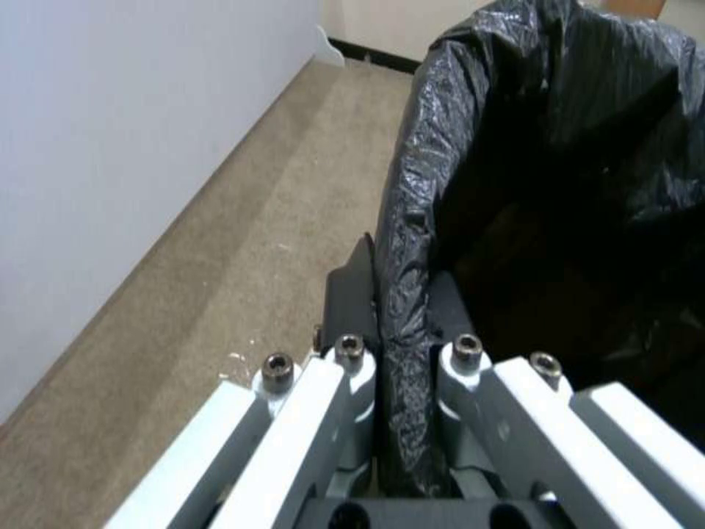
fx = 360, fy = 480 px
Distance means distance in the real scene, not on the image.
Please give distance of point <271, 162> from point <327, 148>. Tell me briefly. Straight line: 7.1 inches.
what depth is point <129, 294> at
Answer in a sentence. I'd estimate 23.7 inches.
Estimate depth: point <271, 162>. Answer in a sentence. The camera is 37.2 inches from point <271, 162>.
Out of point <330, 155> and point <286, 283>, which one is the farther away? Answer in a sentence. That would be point <330, 155>.
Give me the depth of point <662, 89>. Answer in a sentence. Point <662, 89> sits about 6.1 inches away.
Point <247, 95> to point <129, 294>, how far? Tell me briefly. Best guess: 20.2 inches.
